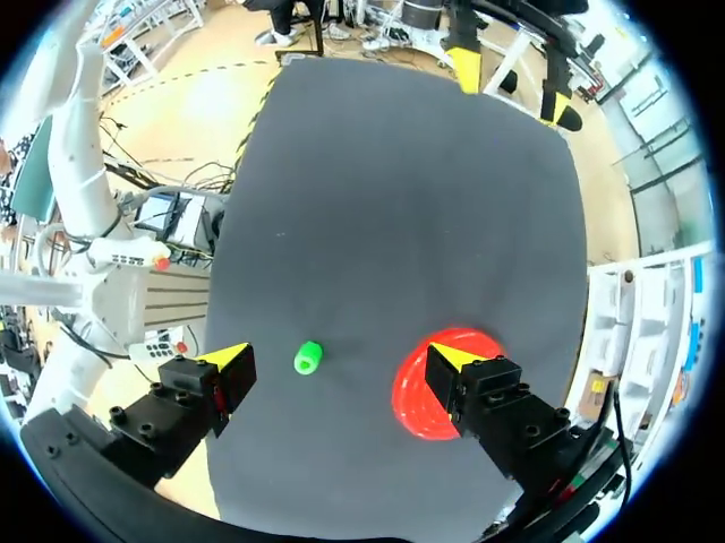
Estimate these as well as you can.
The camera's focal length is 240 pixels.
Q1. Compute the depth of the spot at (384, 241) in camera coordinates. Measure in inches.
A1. 11.9

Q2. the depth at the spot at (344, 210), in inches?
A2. 12.1

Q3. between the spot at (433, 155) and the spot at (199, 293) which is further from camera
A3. spot at (199, 293)

